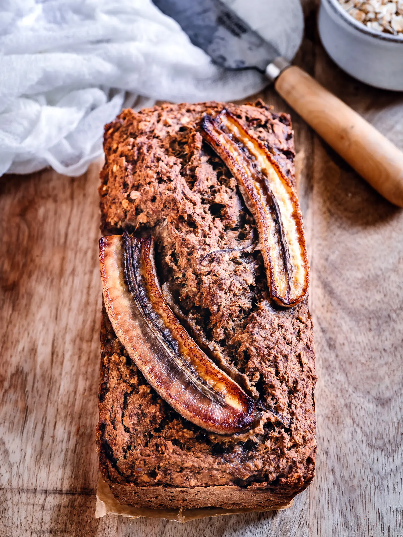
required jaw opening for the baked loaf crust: 0.110 meters
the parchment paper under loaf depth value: 0.417 meters
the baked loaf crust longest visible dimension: 0.218 meters
